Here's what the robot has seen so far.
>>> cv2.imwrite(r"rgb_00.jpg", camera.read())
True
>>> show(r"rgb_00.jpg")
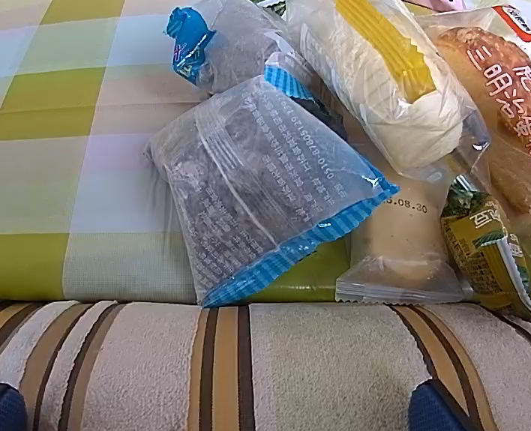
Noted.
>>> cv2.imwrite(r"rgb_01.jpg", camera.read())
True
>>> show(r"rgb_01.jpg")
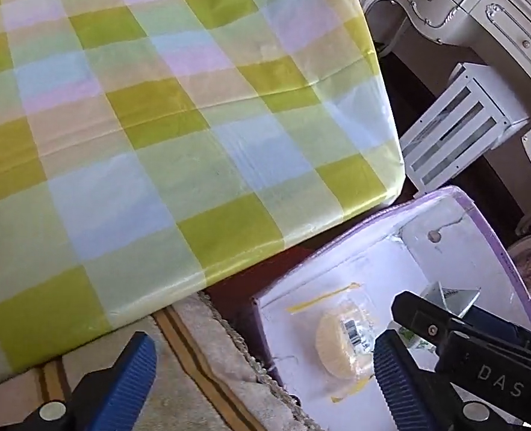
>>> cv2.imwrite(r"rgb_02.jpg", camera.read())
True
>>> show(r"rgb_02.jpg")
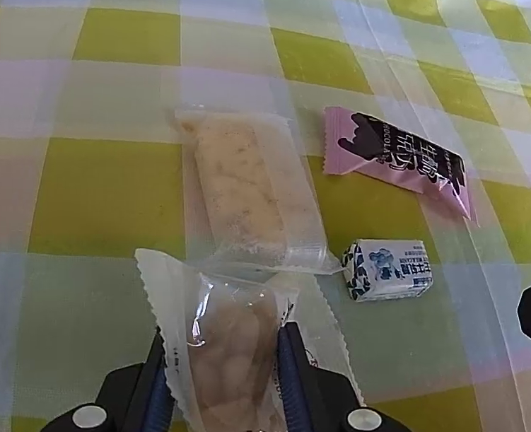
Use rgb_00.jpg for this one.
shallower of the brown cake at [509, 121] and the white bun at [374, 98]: The white bun
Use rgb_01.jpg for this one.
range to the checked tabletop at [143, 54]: 26 cm
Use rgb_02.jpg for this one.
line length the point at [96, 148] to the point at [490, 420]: 20 cm
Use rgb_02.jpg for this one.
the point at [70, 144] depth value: 17 cm
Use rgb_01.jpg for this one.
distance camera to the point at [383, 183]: 29 cm
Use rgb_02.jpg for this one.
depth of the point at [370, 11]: 31 cm
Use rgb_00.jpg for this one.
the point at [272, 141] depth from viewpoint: 15 cm
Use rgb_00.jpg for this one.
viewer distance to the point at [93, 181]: 20 cm
